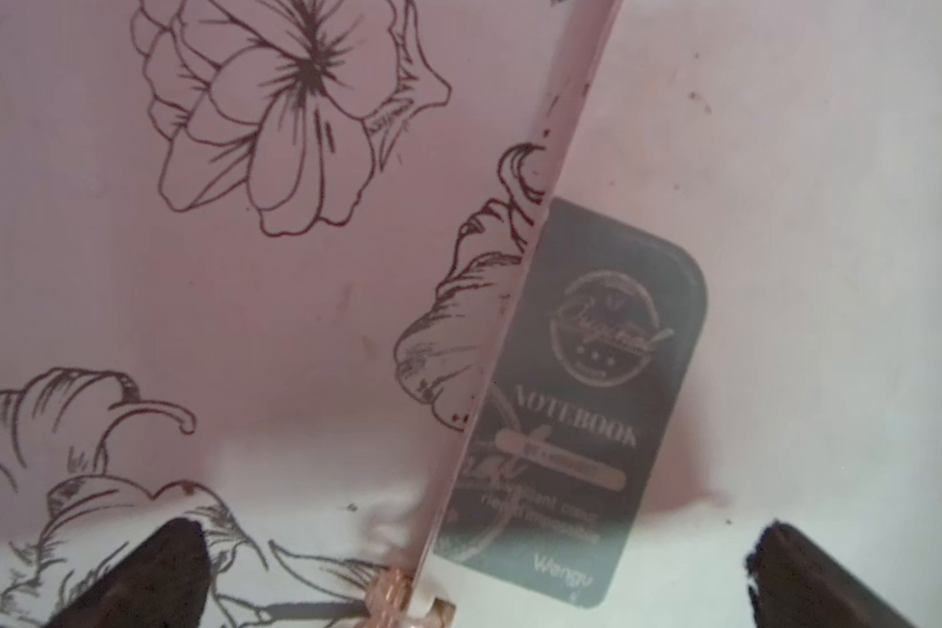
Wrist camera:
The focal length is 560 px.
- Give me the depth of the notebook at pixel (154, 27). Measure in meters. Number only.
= 0.098
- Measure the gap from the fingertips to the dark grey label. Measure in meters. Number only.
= 0.025
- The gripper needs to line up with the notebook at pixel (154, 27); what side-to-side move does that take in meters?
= left: 0.057
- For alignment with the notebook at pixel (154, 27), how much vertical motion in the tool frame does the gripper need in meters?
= up: 0.074
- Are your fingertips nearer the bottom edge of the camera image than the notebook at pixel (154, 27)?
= yes
